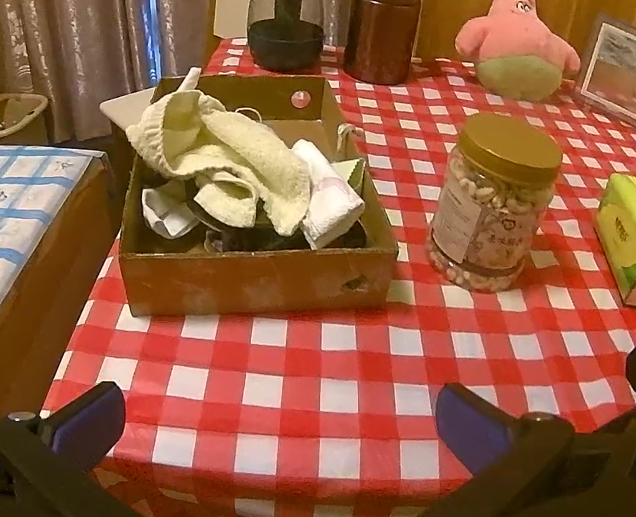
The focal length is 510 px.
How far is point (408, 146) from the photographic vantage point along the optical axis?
25.27 inches

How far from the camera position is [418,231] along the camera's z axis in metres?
0.514

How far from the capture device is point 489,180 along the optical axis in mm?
392

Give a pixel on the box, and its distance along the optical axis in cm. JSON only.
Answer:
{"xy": [257, 277], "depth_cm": 38.0}

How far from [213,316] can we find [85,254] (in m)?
0.817

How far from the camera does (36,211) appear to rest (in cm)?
89.9

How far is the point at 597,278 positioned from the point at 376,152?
0.305 m

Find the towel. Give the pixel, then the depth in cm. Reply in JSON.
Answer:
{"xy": [220, 161], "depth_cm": 42.0}

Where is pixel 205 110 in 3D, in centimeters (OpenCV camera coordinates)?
(-10.3, -13.7, 44.7)

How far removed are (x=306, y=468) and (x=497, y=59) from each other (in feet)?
2.287

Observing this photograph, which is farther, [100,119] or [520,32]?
[100,119]

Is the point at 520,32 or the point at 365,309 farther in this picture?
the point at 520,32

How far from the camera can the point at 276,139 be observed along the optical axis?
1.476ft

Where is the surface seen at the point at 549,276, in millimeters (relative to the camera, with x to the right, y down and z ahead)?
(232, 17, 471)

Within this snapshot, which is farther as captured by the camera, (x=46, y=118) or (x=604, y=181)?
(x=46, y=118)

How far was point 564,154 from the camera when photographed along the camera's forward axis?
0.666 m

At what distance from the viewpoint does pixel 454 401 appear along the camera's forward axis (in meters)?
0.129

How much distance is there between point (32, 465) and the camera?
7.0 centimetres

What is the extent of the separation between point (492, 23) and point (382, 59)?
0.203m
